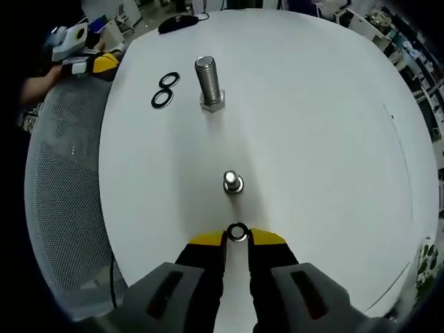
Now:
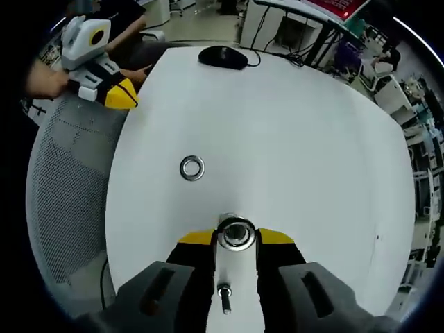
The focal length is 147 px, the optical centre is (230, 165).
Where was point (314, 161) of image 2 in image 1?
[280, 50]
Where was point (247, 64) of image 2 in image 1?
[198, 20]
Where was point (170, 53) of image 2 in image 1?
[136, 41]
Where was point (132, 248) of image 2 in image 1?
[123, 178]
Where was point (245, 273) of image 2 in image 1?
[255, 151]
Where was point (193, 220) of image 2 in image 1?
[178, 112]
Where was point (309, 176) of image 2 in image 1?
[279, 58]
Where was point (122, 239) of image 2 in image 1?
[113, 175]
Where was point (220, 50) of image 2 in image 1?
[174, 19]
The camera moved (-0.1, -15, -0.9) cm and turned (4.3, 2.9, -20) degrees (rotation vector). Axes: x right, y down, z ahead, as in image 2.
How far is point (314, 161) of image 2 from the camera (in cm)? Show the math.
Match in image 1: (280, 50)
Lens distortion: too large to triangulate
Depth ≈ 22.7 cm
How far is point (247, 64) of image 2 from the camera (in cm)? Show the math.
Match in image 1: (198, 20)
Lens distortion: too large to triangulate
Depth ≈ 26.9 cm
